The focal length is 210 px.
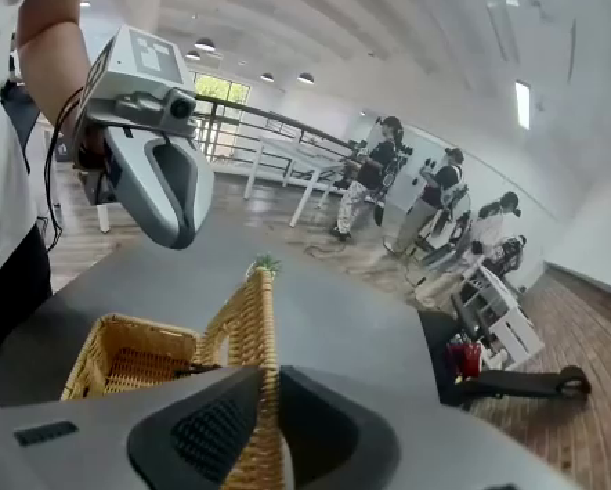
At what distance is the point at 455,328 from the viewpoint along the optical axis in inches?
35.55

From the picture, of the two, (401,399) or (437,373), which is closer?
(401,399)

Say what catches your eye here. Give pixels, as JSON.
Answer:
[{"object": "wicker lid", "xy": [252, 331]}]

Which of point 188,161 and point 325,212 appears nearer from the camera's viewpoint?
point 188,161

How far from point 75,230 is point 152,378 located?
1845 mm

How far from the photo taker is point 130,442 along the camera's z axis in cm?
3.0

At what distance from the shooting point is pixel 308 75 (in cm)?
471.2

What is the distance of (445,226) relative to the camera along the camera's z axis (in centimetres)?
405.6

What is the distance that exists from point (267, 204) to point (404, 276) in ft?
6.91

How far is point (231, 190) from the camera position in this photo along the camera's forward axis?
103.75 inches

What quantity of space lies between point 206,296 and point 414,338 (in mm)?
550

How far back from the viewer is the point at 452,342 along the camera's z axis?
1.13m

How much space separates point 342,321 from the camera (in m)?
0.47

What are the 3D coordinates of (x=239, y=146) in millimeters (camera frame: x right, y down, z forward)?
(-1010, -1621, 3129)

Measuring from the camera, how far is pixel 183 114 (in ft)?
0.50

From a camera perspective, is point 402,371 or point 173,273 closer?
point 173,273

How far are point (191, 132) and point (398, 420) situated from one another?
549 millimetres

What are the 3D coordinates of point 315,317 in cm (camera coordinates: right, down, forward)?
(2.5, 15.7, 44.2)
